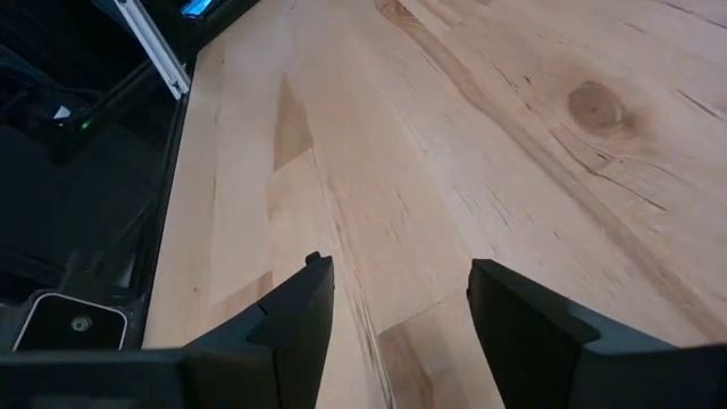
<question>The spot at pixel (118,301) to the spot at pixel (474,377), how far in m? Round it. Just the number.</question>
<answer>0.21</answer>
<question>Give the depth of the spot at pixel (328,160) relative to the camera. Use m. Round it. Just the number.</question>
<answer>0.20</answer>
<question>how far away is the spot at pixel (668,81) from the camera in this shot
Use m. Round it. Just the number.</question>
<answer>0.12</answer>
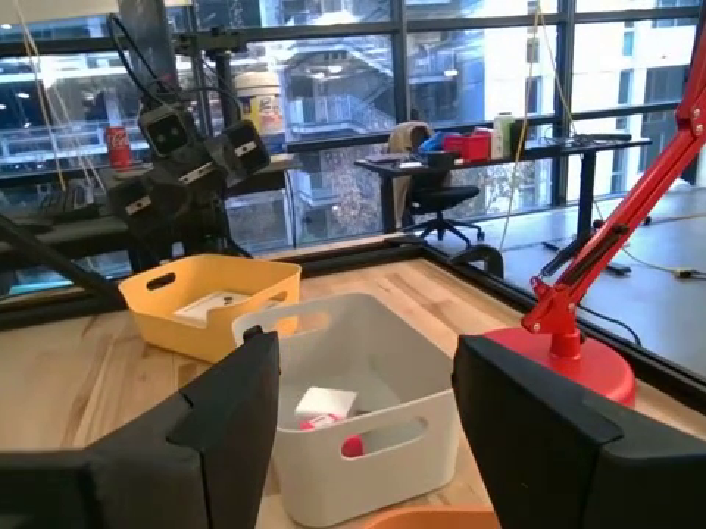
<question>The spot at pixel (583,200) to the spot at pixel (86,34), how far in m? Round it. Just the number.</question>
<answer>3.40</answer>
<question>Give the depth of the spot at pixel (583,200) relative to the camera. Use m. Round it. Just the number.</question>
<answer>3.17</answer>
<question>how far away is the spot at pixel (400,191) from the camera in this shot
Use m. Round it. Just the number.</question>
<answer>3.03</answer>
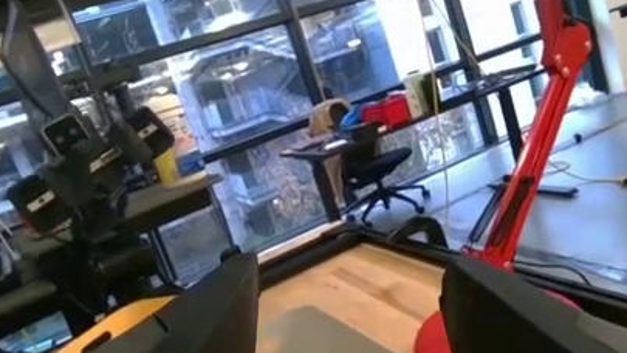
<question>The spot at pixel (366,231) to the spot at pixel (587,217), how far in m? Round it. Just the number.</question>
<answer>2.21</answer>
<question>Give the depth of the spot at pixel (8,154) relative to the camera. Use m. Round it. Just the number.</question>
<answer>3.19</answer>
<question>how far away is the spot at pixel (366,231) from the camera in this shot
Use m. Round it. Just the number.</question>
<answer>0.85</answer>
